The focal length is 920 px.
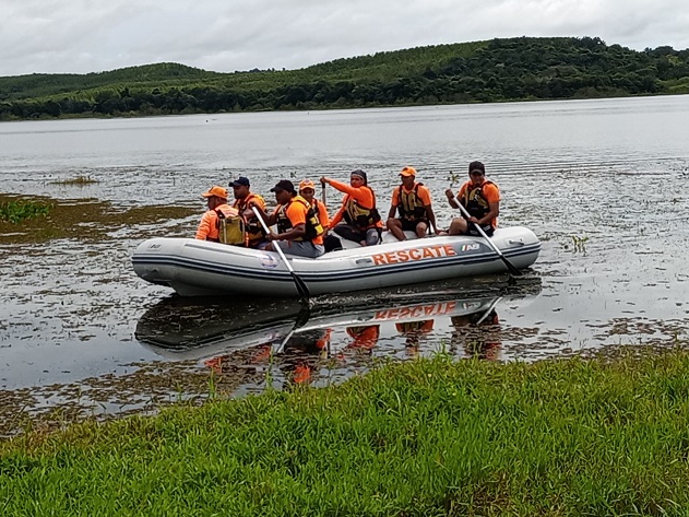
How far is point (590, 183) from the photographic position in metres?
21.0

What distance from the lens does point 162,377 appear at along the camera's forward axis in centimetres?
718

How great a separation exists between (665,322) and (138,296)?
554 cm

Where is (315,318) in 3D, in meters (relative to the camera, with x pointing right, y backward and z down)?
(-0.30, -9.21, 0.60)

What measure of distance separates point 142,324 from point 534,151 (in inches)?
1010

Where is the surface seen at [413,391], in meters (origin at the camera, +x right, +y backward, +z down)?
(0.41, -5.48, 0.80)

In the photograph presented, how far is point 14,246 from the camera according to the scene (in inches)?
541

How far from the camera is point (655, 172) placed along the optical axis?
23286mm

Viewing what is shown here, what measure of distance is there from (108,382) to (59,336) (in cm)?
172

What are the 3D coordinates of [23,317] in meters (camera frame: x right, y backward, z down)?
(-3.26, -9.28, 0.60)

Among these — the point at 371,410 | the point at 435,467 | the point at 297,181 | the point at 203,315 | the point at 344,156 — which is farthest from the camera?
the point at 344,156

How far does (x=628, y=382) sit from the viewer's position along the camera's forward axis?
5589 mm

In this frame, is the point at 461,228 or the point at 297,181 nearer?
the point at 461,228

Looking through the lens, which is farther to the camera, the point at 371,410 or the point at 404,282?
the point at 404,282

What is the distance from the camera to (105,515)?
3.92 metres

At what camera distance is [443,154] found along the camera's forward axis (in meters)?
33.4

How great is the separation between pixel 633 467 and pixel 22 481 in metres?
2.89

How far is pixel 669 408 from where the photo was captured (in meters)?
5.06

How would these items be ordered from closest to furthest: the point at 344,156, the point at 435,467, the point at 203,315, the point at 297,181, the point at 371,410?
the point at 435,467
the point at 371,410
the point at 203,315
the point at 297,181
the point at 344,156

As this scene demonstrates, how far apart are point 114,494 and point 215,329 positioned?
15.5ft

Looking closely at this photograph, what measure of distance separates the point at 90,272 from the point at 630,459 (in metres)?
8.51

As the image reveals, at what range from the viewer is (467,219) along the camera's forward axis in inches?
437
